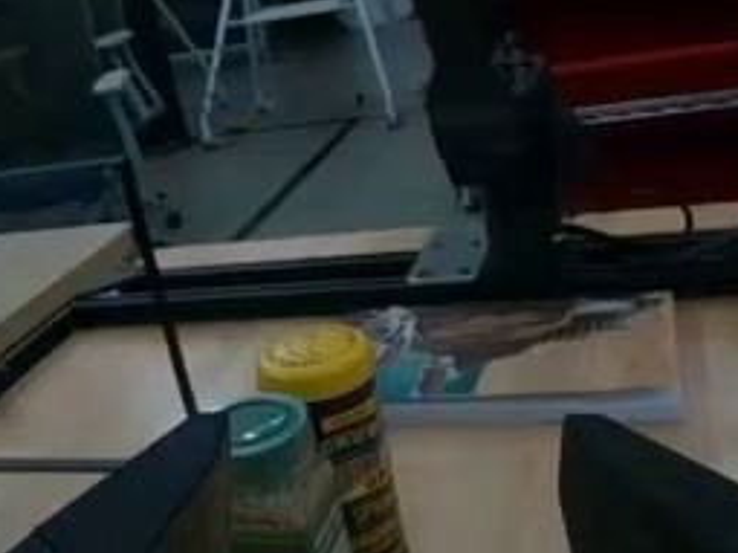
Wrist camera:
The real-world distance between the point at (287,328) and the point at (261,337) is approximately 2.0 centimeters.
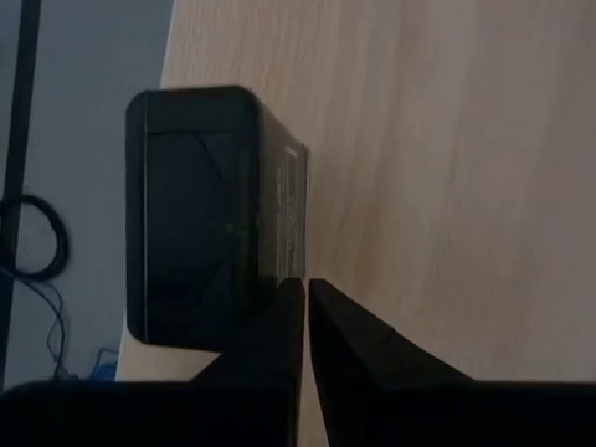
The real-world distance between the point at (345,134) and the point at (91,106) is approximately 122.5 centimeters.
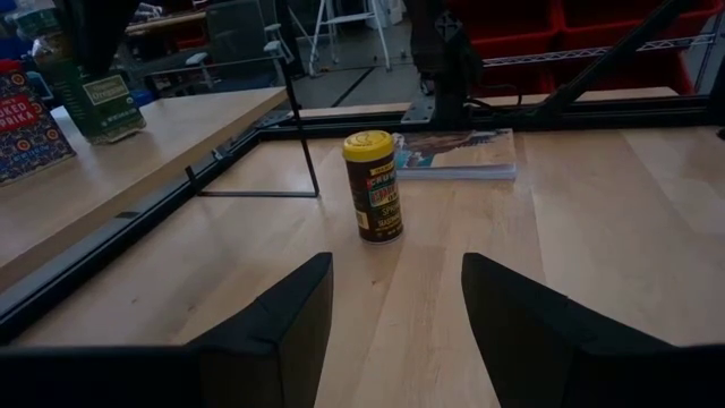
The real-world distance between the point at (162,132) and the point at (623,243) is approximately 44.0 centimeters.
